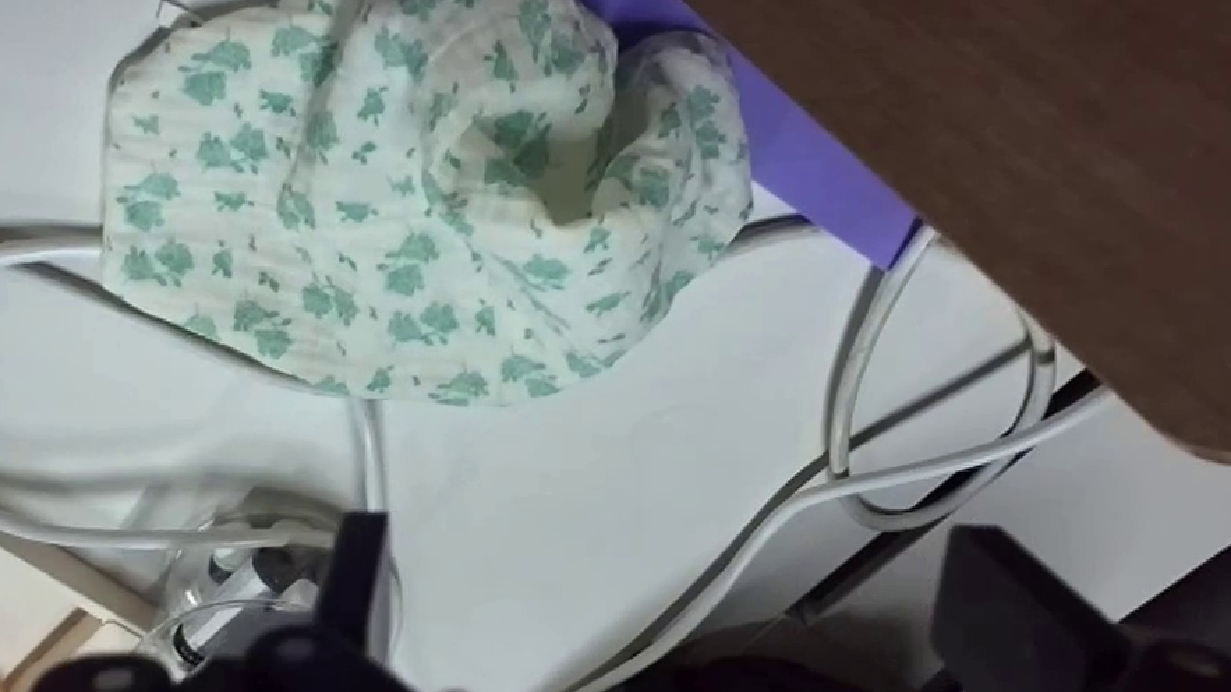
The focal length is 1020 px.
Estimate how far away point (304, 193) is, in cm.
39.0
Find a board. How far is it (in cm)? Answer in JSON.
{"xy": [1185, 115], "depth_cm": 20.5}
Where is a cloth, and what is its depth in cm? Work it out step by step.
Position in the image: (361, 198)
Endpoints: (103, 177), (749, 177)
Apparent size = 749 - 103 = 646 px
Real size ~ 24.1 cm
Distance from the camera = focal length * real size / apparent size = 1020 * 24.1 / 646 = 38.1 cm
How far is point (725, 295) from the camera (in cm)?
44.2
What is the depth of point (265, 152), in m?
0.39
